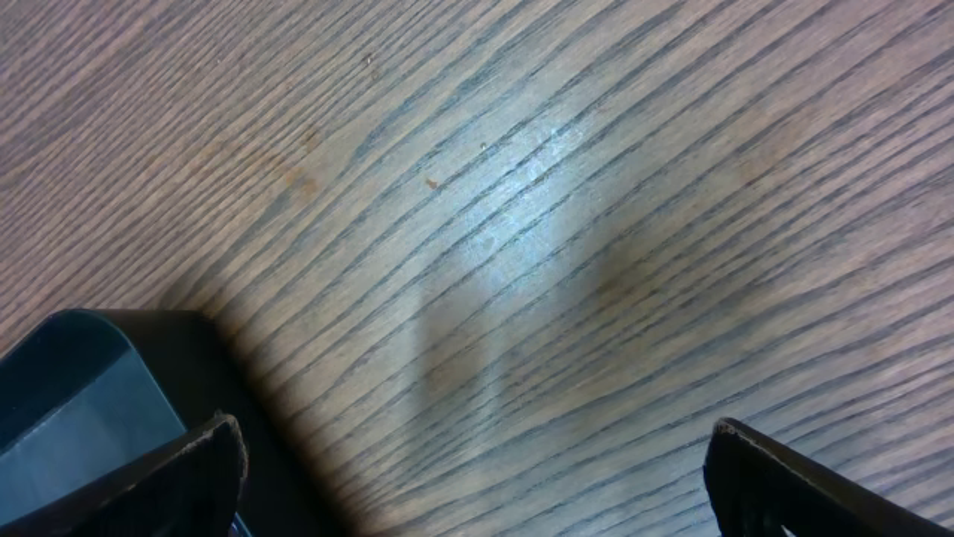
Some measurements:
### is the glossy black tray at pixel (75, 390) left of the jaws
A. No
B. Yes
B

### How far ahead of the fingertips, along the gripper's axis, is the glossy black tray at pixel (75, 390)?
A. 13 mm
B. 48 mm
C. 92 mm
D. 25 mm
C

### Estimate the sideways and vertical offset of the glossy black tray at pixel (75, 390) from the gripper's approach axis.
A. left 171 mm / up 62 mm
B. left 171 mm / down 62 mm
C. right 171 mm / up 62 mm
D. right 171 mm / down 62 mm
B

